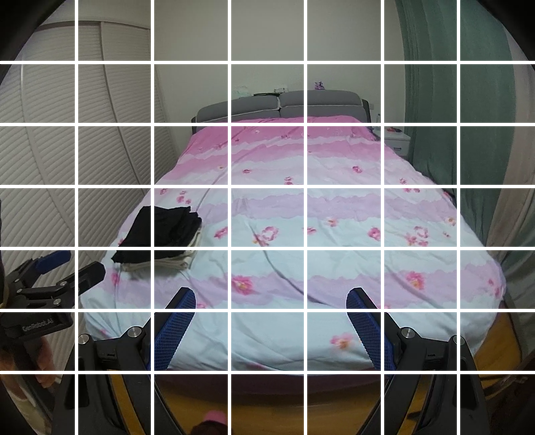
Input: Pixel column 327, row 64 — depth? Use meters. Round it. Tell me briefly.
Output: It's roughly 1.7 metres from the lens.
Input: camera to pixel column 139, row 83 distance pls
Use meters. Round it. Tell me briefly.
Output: That's 1.4 metres.
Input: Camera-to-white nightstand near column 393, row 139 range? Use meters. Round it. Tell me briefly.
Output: Roughly 1.9 metres.
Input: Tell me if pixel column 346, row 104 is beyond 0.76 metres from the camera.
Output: yes
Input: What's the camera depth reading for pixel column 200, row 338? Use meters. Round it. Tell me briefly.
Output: It's about 0.5 metres away.
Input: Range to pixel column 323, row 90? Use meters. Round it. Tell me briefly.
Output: Its depth is about 1.8 metres.
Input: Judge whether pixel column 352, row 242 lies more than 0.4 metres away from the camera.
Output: yes
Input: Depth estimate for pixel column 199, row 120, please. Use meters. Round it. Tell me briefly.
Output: 1.9 metres from the camera.
